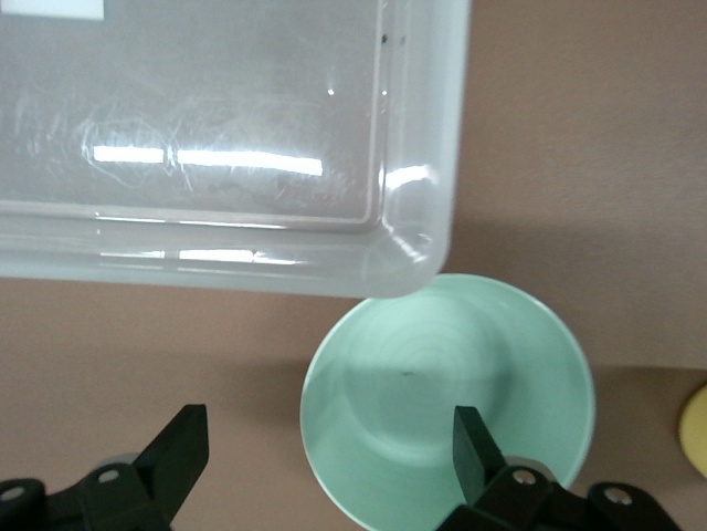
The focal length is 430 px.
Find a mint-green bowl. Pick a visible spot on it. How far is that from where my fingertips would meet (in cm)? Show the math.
Where the fingertips would meet: at (330, 432), depth ≈ 16.4 cm
Mint-green bowl: at (470, 340), depth ≈ 21.5 cm
Forward = object depth − fingertip depth = 21.5 − 16.4 = 5.1 cm
Right of the fingertips ≈ 6.7 cm
Down from the fingertips ≈ -2.7 cm
Distance = √(forward² + right² + down²) = √(5.1² + 6.7² + (-2.7)²) = 8.8 cm
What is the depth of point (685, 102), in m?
0.202
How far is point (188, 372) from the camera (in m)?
0.218
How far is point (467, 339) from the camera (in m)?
0.215
